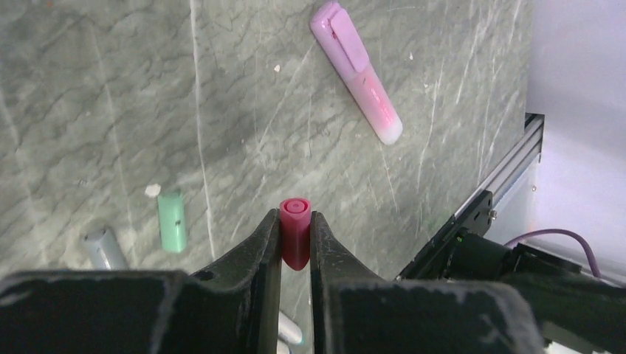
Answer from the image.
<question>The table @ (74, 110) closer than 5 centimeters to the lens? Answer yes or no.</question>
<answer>No</answer>
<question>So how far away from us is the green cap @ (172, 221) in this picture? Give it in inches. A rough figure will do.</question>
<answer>6 inches, roughly.</answer>
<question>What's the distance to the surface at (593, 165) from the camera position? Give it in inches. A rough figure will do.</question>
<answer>Roughly 20 inches from the viewpoint.</answer>
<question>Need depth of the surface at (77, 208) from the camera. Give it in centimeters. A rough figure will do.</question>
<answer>The camera is 14 centimeters from the surface at (77, 208).</answer>
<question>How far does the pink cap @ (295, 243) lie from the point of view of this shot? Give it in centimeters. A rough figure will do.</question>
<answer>I'd estimate 13 centimeters.</answer>
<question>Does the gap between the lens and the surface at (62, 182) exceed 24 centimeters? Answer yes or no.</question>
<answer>No</answer>
